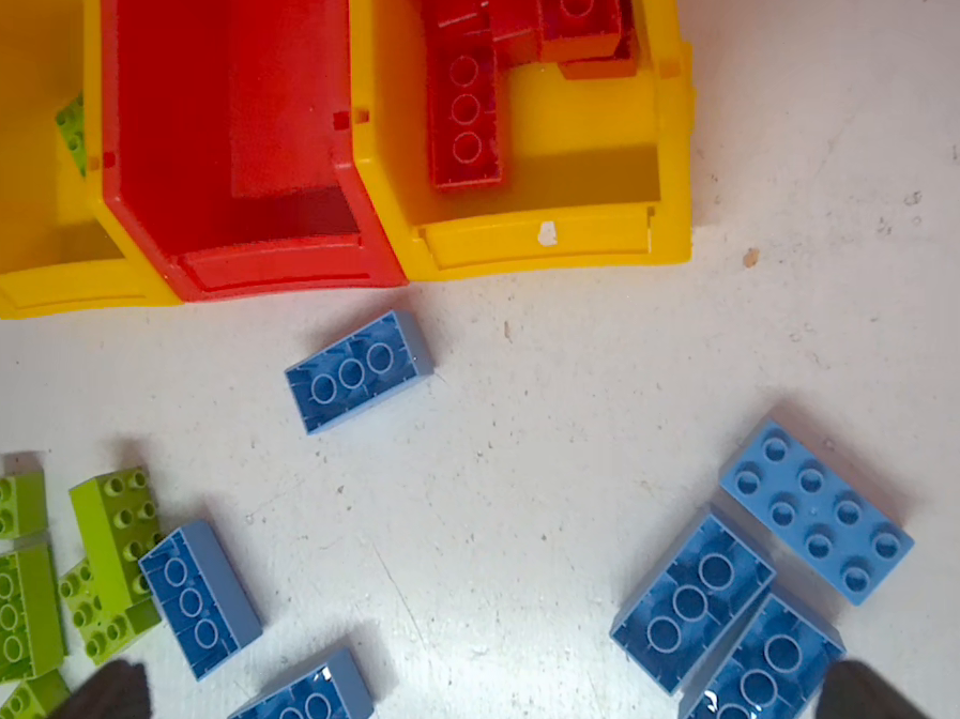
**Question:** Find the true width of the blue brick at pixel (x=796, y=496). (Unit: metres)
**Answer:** 0.031

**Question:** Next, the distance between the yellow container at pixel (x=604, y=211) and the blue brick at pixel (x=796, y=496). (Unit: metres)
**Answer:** 0.126

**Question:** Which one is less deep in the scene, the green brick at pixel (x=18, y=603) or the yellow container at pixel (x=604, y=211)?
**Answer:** yellow container

